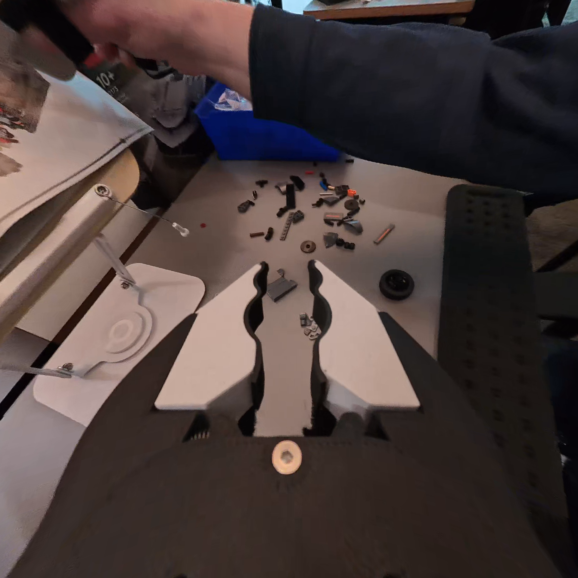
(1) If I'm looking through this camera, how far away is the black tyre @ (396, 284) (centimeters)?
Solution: Estimated at 32.6 centimeters.
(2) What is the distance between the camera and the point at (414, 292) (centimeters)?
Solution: About 33.1 centimeters from the camera.
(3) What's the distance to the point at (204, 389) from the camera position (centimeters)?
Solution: Estimated at 6.6 centimeters.
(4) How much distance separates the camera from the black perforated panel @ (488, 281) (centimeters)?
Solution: Its depth is about 30.5 centimeters.
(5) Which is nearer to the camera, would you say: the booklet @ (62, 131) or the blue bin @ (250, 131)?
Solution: The booklet is nearer.
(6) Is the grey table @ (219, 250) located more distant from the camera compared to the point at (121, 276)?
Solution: yep
